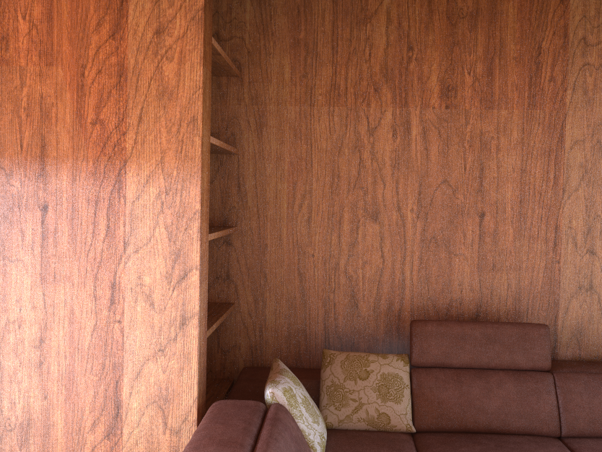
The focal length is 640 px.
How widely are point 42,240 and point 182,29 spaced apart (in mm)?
924

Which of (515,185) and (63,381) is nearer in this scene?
(63,381)

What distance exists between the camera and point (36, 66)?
2.33 metres

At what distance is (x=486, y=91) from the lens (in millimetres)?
3066

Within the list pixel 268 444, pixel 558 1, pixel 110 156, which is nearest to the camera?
pixel 268 444

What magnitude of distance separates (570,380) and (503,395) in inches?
12.3

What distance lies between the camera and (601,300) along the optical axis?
121 inches

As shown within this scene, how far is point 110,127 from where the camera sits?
2327mm

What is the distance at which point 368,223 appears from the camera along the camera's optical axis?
3126 mm

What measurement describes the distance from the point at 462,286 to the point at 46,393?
6.24 ft

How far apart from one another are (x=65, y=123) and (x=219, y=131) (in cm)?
94

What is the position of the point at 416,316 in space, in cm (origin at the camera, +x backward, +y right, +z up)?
(-313, 57, -44)

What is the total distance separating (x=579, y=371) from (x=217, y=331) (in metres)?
1.72

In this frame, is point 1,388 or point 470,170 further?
point 470,170

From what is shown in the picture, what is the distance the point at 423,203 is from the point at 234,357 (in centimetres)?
120

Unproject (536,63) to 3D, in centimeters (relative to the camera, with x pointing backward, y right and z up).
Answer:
(-305, 113, 78)

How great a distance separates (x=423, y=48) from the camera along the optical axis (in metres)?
3.07

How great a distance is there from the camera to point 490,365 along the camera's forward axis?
9.42 ft

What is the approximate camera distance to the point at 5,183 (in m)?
2.36

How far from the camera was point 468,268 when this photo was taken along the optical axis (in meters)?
3.11

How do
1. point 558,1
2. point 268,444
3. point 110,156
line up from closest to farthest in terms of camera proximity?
point 268,444 → point 110,156 → point 558,1

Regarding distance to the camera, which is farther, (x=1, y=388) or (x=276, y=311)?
(x=276, y=311)

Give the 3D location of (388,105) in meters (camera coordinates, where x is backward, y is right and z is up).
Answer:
(-3.10, 0.43, 0.58)
